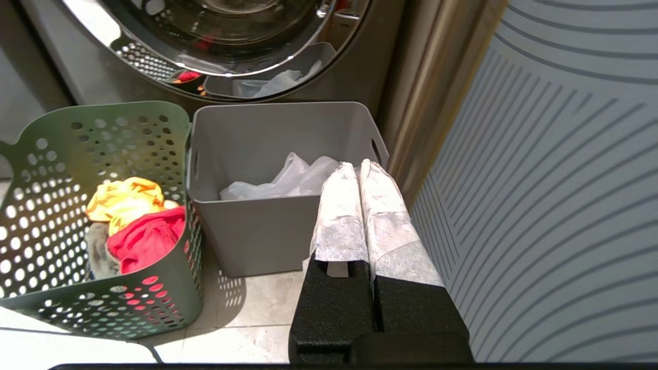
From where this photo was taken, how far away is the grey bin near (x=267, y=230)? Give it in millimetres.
603 millimetres or so.

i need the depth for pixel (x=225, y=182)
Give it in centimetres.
Looks like 79.6 centimetres.

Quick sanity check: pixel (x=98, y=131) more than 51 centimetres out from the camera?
Yes.

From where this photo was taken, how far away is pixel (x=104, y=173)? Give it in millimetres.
Depth: 712 millimetres.

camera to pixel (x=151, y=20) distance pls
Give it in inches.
Depth: 22.7 inches.

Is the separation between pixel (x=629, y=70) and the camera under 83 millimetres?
No.

